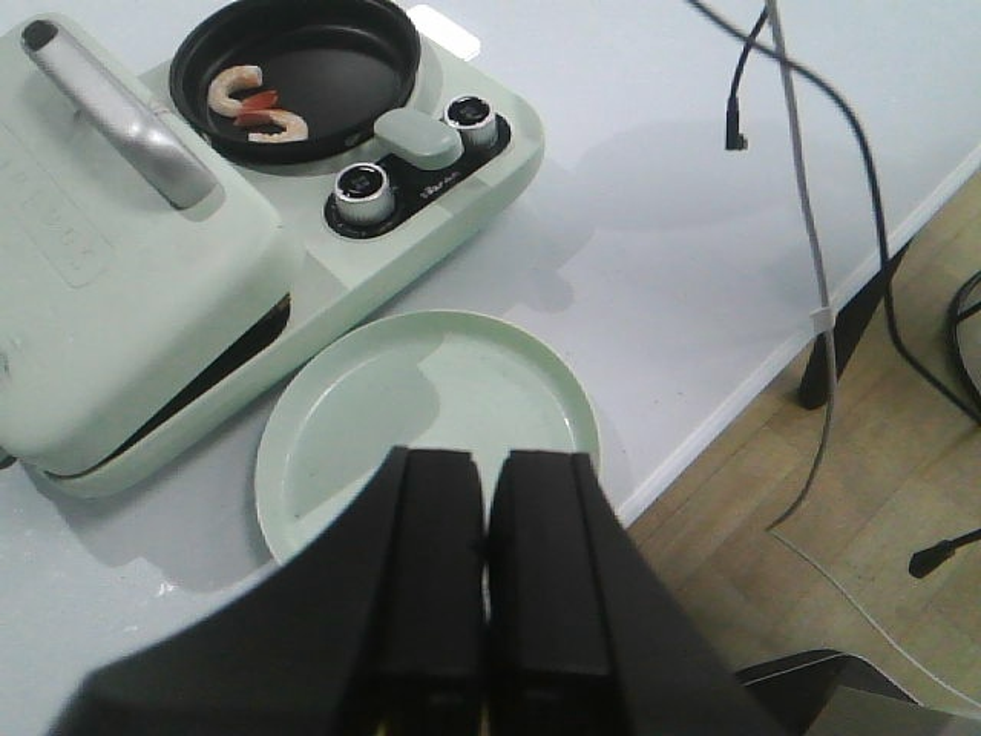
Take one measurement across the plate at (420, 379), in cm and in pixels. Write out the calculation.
Physical span ≈ 17.6 cm
Edges: (258, 461), (572, 374)
Apparent span = √((572 - 258)² + (461 - 374)²) = 326 px
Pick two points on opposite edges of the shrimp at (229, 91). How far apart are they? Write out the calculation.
Physical span ≈ 3.9 cm
Edges: (215, 110), (249, 66)
Apparent span = √((249 - 215)² + (110 - 66)²) = 56 px
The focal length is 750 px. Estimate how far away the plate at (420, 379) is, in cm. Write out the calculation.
Depth = focal length × physical span / apparent span = 750 × 17.6 / 326 = 40.5 cm
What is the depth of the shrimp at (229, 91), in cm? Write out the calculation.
Depth = focal length × physical span / apparent span = 750 × 3.9 / 56 = 52.2 cm
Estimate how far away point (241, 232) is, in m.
0.35
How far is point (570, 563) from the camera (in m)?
0.09
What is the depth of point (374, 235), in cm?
43.1
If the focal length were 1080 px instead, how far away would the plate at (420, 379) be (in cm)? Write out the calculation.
Depth = focal length × physical span / apparent span = 1080 × 17.6 / 326 = 58.3 cm
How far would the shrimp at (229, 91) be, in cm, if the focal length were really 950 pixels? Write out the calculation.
Depth = focal length × physical span / apparent span = 950 × 3.9 / 56 = 66.2 cm
